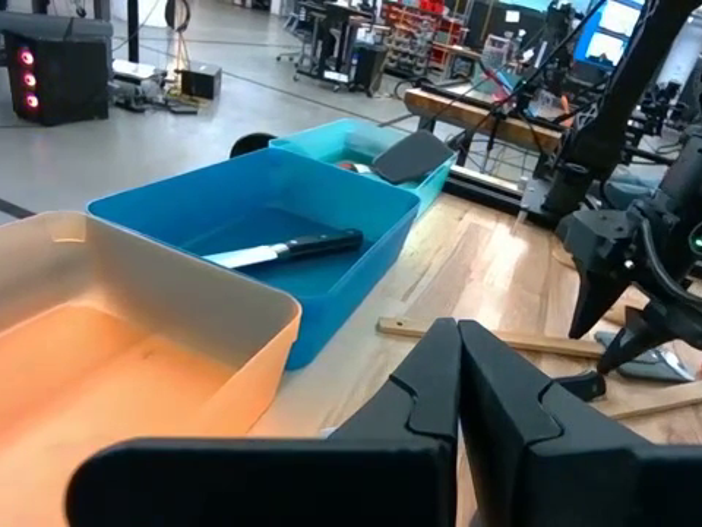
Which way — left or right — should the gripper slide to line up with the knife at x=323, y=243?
left
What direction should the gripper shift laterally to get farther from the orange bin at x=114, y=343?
right
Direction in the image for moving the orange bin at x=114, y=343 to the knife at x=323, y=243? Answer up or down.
up
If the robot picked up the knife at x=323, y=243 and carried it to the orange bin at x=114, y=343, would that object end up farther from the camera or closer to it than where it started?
closer
